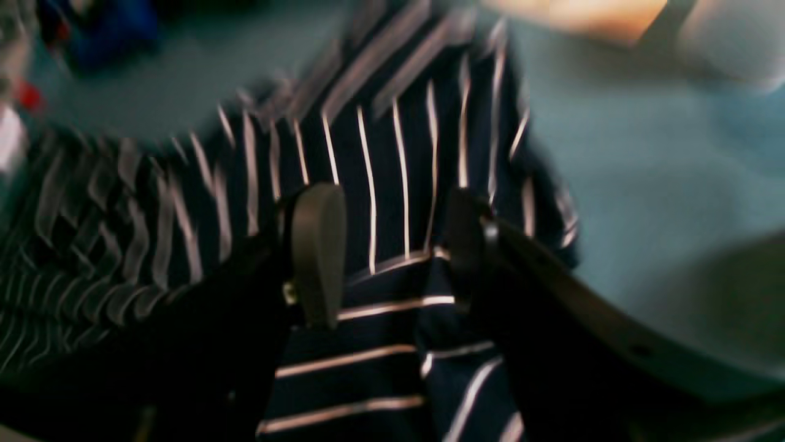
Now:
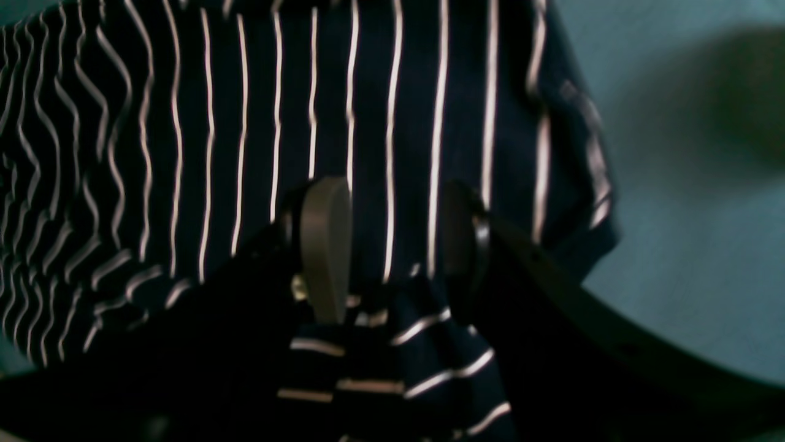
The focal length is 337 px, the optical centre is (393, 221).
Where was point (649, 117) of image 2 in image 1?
[656, 310]
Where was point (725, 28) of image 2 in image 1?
[701, 239]
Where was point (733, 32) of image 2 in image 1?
[708, 242]
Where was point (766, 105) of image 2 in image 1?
[754, 302]
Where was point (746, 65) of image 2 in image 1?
[727, 269]
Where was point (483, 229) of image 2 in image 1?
on the gripper
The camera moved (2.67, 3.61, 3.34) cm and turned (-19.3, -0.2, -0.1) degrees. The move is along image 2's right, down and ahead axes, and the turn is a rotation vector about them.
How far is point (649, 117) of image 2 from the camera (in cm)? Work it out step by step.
Same point in image 1: (656, 310)
Lens distortion: small
Without the rotation = (656, 310) rotated by (19.3, 0.2, 0.1) degrees = (650, 195)
Disparity in y = 195 - 117 = 78 px
Pixels from centre = 195 - 221 = -26 px
Depth = (focal length · move down - pixels from centre · move ahead) / disparity = (337 · 3.61 - (-26) · 3.34) / 78 = (1216.57 - (-86.84)) / 78 = 1303.41 / 78 = 16.7 cm
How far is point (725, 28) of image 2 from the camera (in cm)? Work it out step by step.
Same point in image 1: (701, 239)
Lens distortion: too large to triangulate
Estimated depth ≈ 15.5 cm
